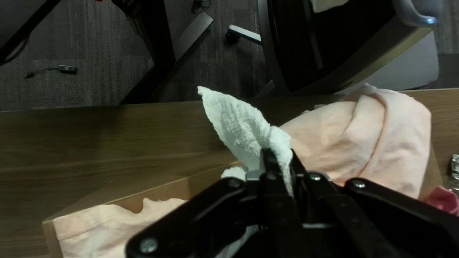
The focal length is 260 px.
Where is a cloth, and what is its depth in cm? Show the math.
Location: (360, 138)
Edge pixels: (286, 122), (429, 148)
Apparent size = √((429 - 286)² + (148 - 122)²) = 145 px
Actual size ≈ 16.4 cm
Depth = focal length · actual size / apparent size = 260 · 16.4 / 145 = 29.4 cm
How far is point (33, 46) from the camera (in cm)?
117.6
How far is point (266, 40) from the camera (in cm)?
80.4
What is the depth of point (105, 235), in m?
0.247
